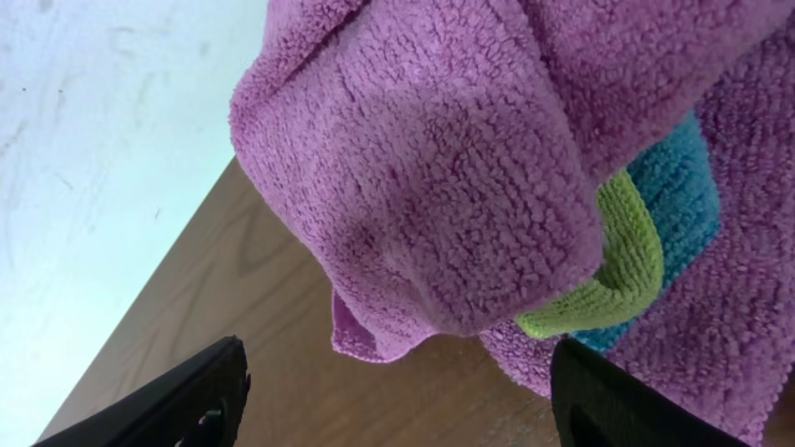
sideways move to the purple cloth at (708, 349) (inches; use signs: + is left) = -3.2
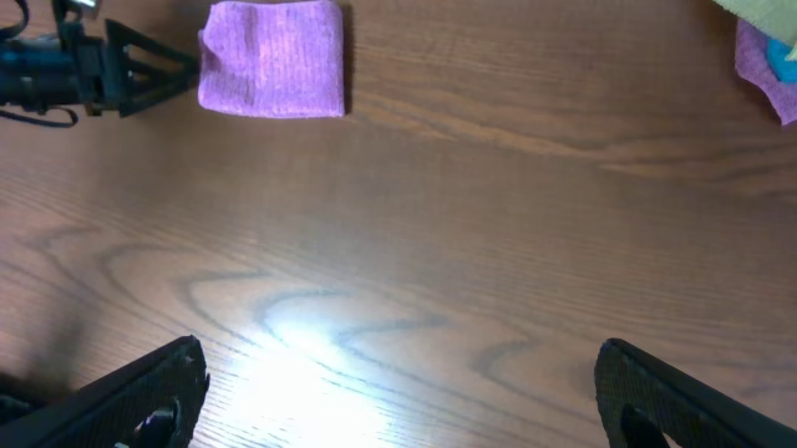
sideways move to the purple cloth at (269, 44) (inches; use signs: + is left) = 5.3
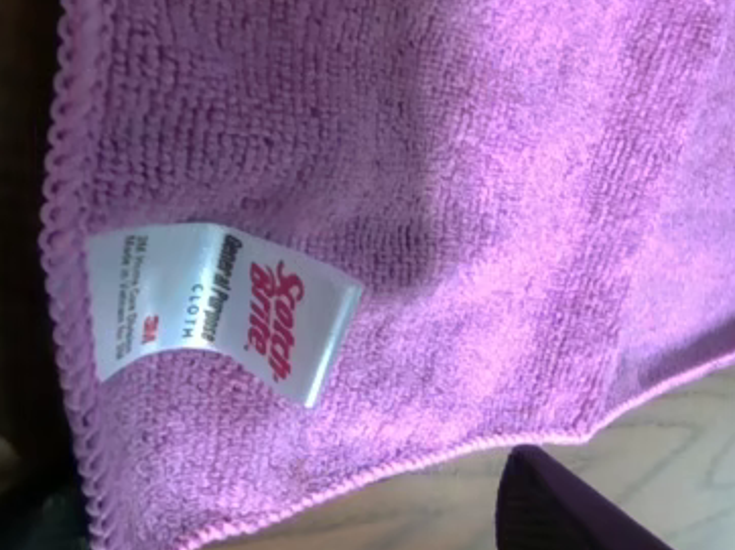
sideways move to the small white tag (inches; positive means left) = 0.5
